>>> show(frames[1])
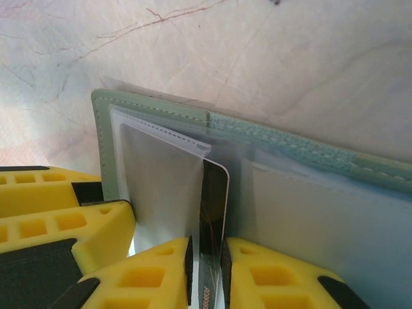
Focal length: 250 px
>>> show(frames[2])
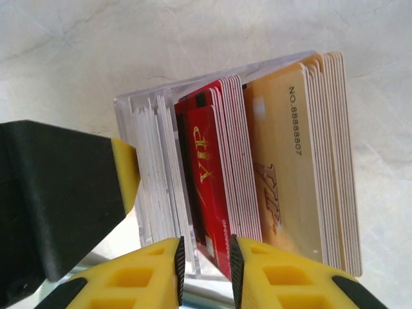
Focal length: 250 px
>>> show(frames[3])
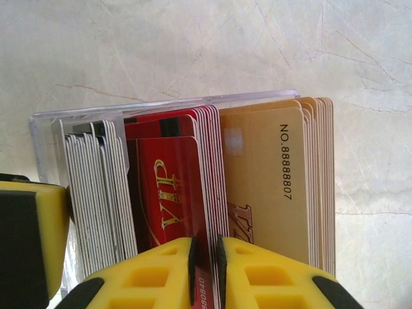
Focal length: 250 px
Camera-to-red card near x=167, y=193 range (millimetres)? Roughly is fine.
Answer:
The red card near x=167, y=193 sits 94 millimeters from the camera.
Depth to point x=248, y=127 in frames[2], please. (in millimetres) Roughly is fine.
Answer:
Point x=248, y=127 in frames[2] appears at a camera distance of 118 millimeters.
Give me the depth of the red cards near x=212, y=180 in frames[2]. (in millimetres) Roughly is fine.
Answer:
The photo places the red cards near x=212, y=180 in frames[2] at a depth of 115 millimeters.
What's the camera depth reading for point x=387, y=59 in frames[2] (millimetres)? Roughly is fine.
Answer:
The distance between the lens and point x=387, y=59 in frames[2] is 149 millimeters.
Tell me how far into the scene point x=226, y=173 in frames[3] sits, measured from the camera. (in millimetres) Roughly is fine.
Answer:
The depth at point x=226, y=173 in frames[3] is 99 millimeters.
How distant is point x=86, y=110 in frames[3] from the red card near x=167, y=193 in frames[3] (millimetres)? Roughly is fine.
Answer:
Between the red card near x=167, y=193 in frames[3] and point x=86, y=110 in frames[3], the distance is 78 millimeters.
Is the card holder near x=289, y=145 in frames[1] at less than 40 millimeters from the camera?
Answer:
no
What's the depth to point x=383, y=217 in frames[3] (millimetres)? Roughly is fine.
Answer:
The z-distance from the camera to point x=383, y=217 in frames[3] is 187 millimeters.
